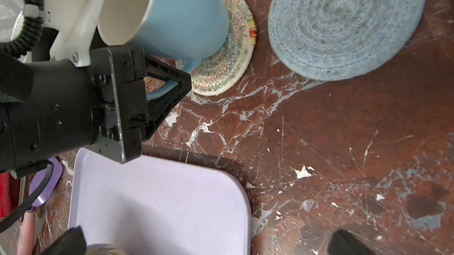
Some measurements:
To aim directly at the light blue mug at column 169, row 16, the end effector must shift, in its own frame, up.
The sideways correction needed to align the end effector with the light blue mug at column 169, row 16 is 2.2 cm left.
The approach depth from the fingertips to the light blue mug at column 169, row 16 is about 12.8 cm.
